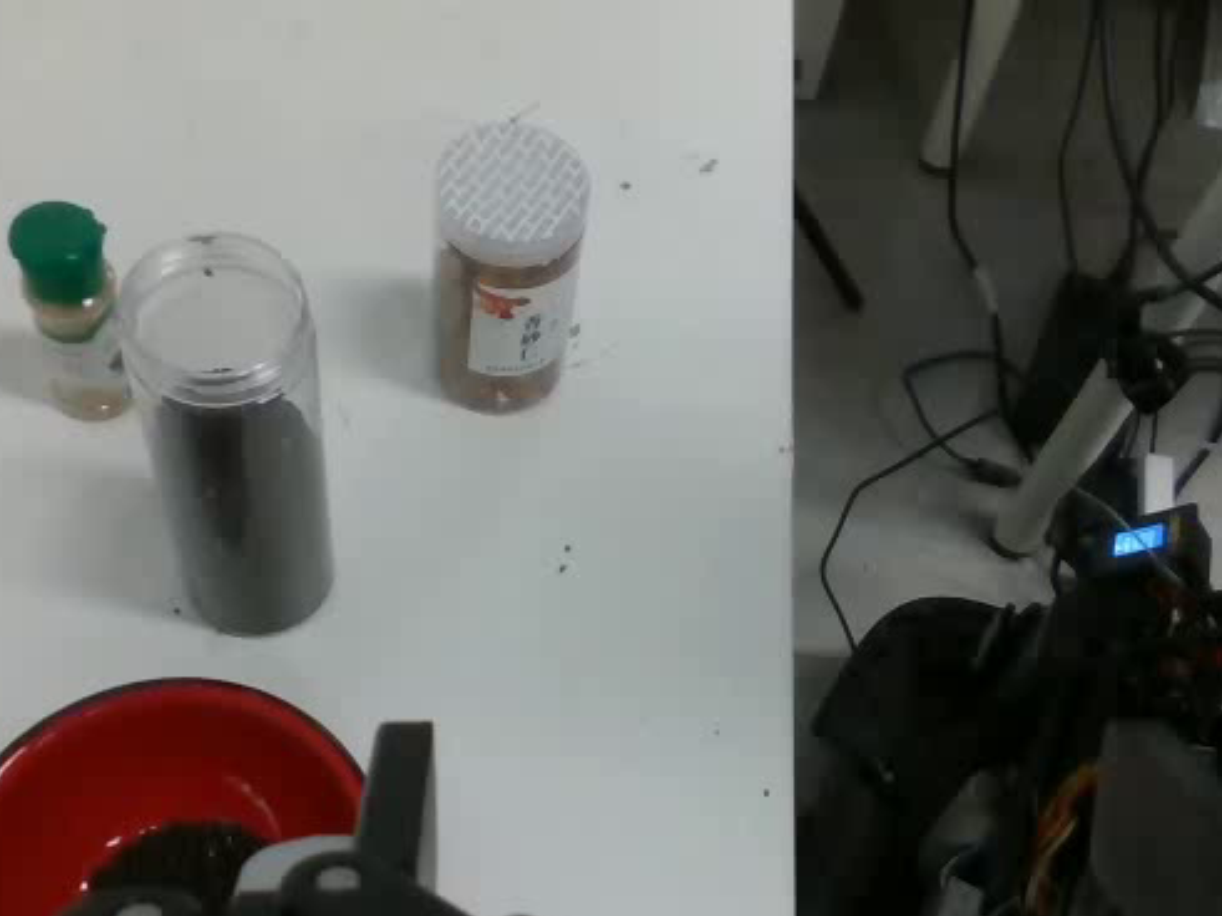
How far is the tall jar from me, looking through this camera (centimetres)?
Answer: 51.1
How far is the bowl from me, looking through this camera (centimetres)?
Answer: 57.9
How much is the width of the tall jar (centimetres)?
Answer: 6.0
